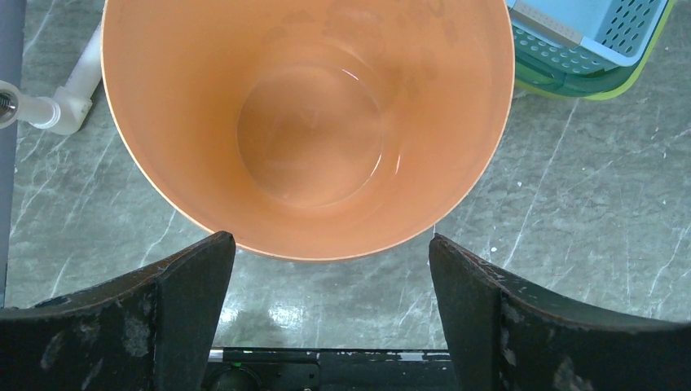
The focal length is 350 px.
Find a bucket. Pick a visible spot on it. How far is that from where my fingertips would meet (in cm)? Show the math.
Where the fingertips would meet: pixel (330, 239), depth ≈ 14.9 cm
Bucket: pixel (310, 112), depth ≈ 44.0 cm
Forward = object depth - fingertip depth = 44.0 - 14.9 = 29.1 cm
Right of the fingertips ≈ -3.6 cm
Down from the fingertips ≈ -12.5 cm
Total distance = sqrt(forward^2 + right^2 + down^2) = sqrt(29.1^2 + (-3.6)^2 + (-12.5)^2) = 31.9 cm
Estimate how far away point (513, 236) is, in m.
0.47
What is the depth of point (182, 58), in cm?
26.0
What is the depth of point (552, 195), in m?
0.48
